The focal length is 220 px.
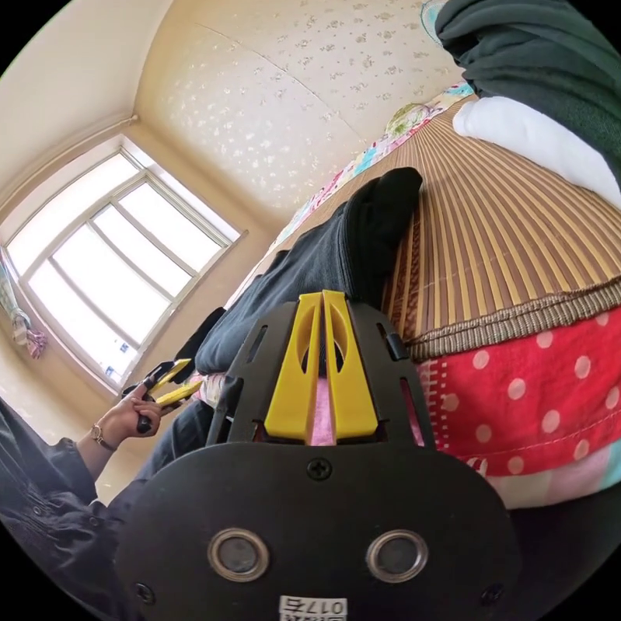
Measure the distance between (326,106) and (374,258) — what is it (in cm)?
161.9

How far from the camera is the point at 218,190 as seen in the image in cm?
196.3

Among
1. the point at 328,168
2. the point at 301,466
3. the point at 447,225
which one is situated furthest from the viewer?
the point at 328,168

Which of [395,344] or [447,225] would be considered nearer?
[395,344]

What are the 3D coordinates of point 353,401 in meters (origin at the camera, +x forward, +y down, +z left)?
(0.067, 0.030, -0.014)

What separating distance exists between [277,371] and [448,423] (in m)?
0.073

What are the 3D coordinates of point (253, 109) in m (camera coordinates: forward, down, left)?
(1.220, -1.561, 0.466)

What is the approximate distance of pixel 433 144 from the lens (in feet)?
1.027

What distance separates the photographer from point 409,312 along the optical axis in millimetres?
123

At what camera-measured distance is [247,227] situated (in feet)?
6.742

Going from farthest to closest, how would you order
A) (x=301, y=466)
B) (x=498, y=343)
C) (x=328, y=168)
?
1. (x=328, y=168)
2. (x=498, y=343)
3. (x=301, y=466)

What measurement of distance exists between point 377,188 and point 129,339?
1.929 m

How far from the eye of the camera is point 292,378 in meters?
0.075

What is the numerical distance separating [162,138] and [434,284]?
3002mm

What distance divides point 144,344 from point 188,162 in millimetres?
1901

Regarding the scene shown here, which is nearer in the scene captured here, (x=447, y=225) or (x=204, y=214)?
(x=447, y=225)

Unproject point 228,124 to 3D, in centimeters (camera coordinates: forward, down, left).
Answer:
(138.1, -158.4, 72.7)

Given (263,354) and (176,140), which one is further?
(176,140)

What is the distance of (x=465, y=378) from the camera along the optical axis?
0.241ft

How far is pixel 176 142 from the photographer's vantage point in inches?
64.91

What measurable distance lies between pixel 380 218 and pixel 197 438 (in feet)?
1.761

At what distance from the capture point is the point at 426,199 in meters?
0.198

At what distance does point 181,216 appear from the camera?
190.8cm
